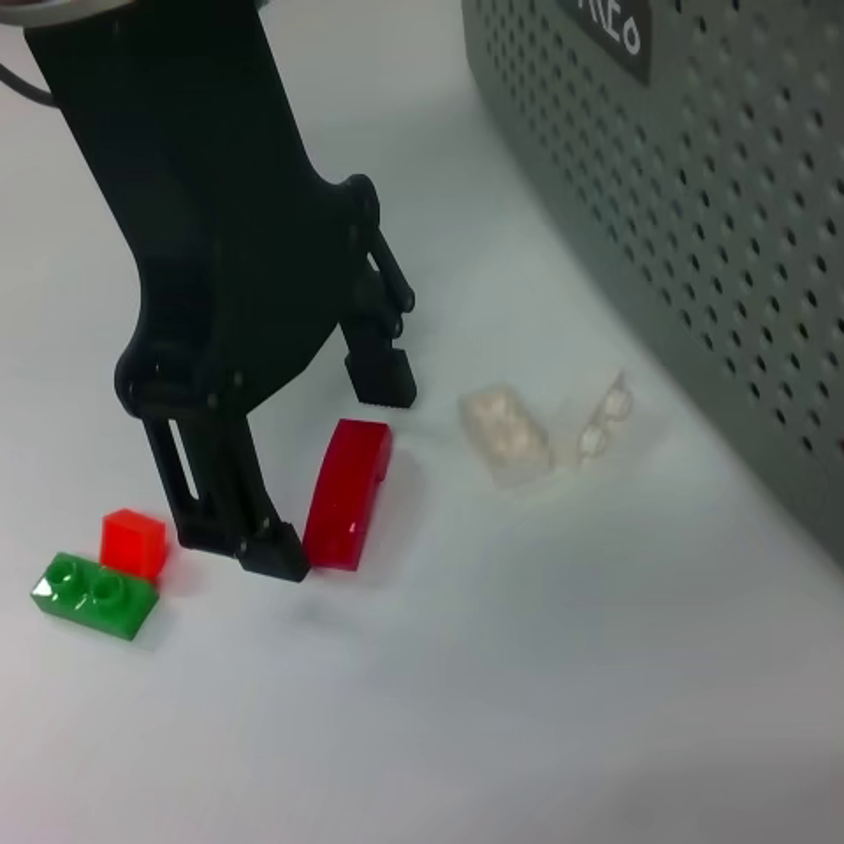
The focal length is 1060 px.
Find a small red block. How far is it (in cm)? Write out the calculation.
Pixel: (134, 540)
Edge pixels: (103, 534), (168, 557)
Apparent size = √((168 - 103)² + (557 - 534)²) = 69 px
Real size ≈ 2.0 cm
Distance = focal length × real size / apparent size = 1060 × 2.0 / 69 = 30.7 cm
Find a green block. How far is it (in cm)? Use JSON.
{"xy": [94, 595], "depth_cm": 29.7}
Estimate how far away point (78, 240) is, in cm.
41.4
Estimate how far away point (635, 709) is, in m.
0.266
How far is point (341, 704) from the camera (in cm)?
27.8
